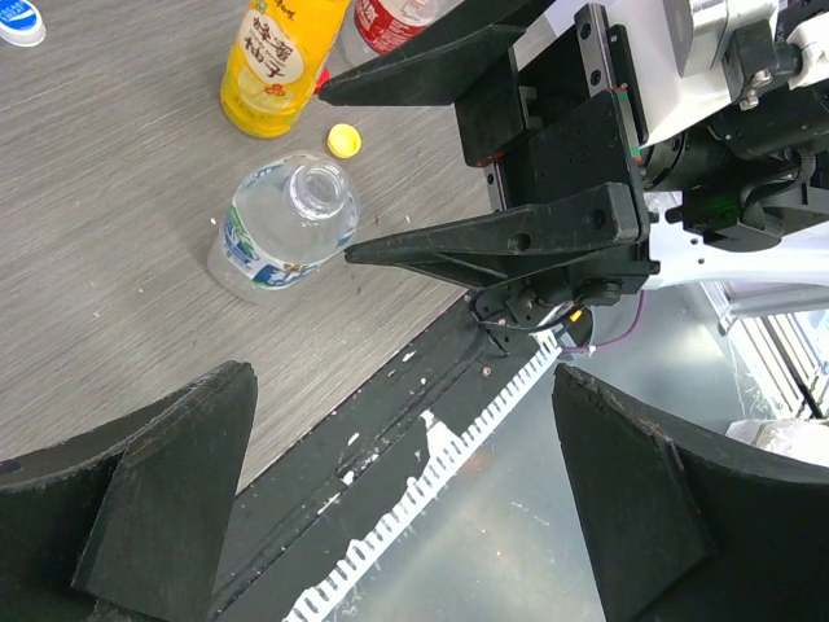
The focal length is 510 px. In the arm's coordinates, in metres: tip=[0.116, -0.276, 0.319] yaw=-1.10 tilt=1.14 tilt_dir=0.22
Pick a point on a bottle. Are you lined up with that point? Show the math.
Bottle: at (294, 210)
Going straight down, the gripper lands at: (230, 402)
Gap right in the image ≈ -0.003 m
Gap up in the image ≈ 0.097 m
Image right, in the arm's axes = (cos(yaw), sin(yaw)) = (cos(-1.10), sin(-1.10)) = (0.454, -0.891)
Image up, in the arm's axes = (-sin(yaw), cos(yaw)) = (0.891, 0.454)
Move = gap right × image right + gap up × image up = -0.003 × (0.454, -0.891) + 0.097 × (0.891, 0.454) = (0.085, 0.047) m
New position = tip + move = (0.116, -0.276) + (0.085, 0.047) = (0.201, -0.229) m
Length of the move = √(0.085² + 0.047²) = 0.097 m
Lined up (within 0.02 m)? 0.097 ≥ 0.02, so no
